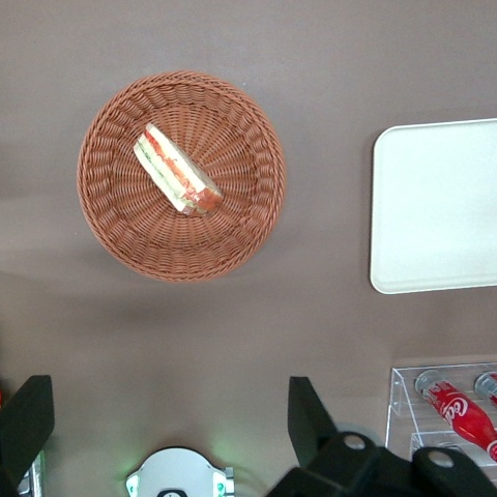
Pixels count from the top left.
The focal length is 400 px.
<question>What depth does the camera see the round reddish-brown basket at <232, 234> at?</question>
<answer>approximately 61.9 centimetres</answer>
<question>Planning a pinch grasp on the sandwich at <177, 171>: how wide is it?</question>
<answer>approximately 5.3 centimetres</answer>
<question>Can the hand, opened 50 centimetres, get around the round reddish-brown basket at <232, 234>? Yes or no?</question>
<answer>yes</answer>
<question>Can you measure the cream tray at <455, 208> to the sandwich at <177, 171>?</question>
<answer>approximately 44.9 centimetres</answer>
